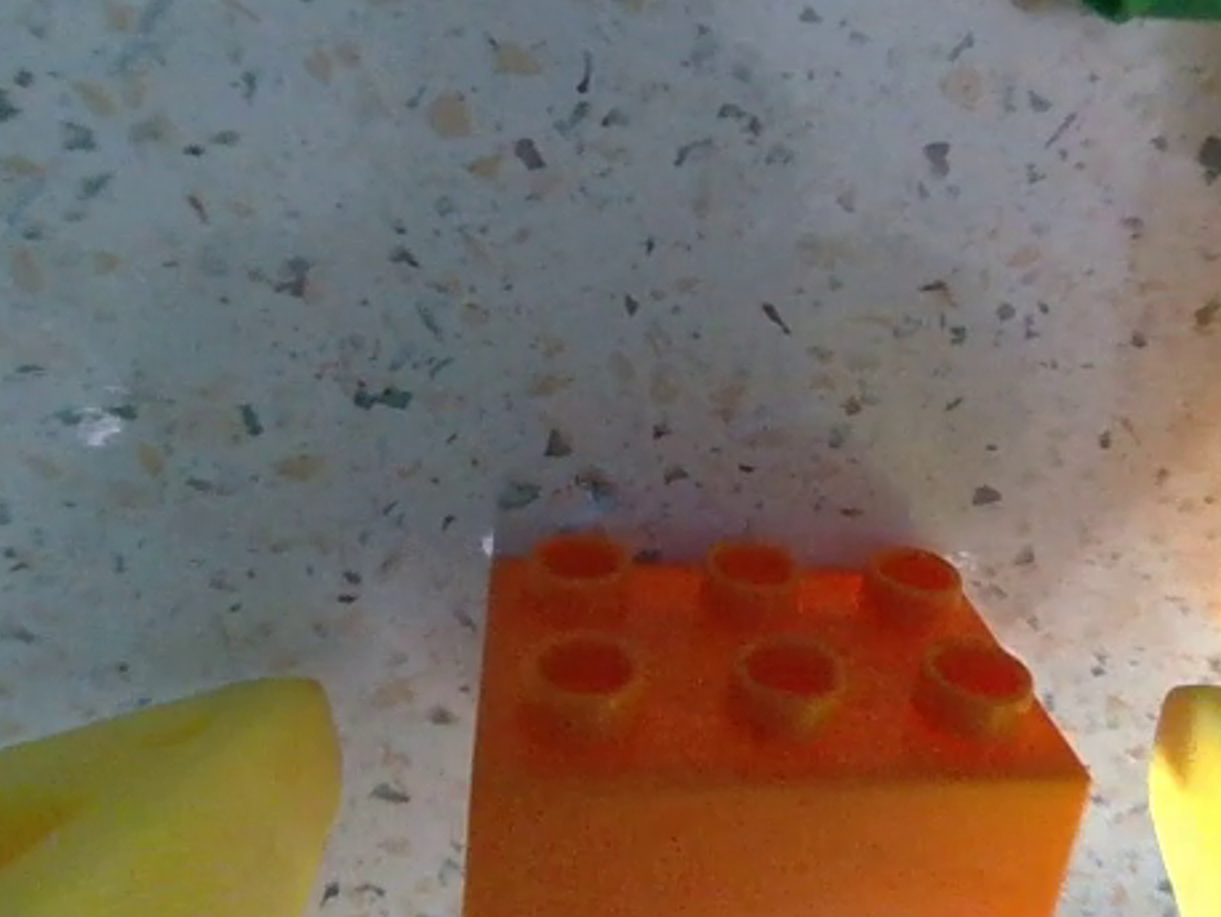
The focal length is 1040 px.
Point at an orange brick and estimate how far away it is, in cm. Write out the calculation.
Position in the image: (755, 763)
Endpoints: (475, 758), (1075, 758)
Span in the image = 1075 - 475 = 600 px
Physical span ~ 4.6 cm
Distance from the camera = focal length * physical span / span in the image = 1040 * 4.6 / 600 = 8.0 cm
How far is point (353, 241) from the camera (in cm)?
8.9
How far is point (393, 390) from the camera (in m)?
0.094
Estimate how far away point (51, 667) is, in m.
0.097
